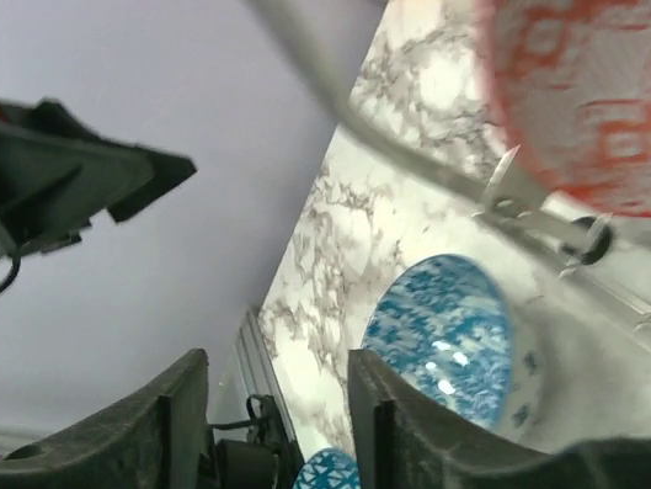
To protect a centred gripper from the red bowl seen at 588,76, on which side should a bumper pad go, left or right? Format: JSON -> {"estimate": "right"}
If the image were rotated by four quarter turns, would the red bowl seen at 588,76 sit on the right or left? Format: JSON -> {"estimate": "right"}
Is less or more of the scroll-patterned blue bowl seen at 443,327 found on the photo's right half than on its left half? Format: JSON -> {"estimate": "more"}
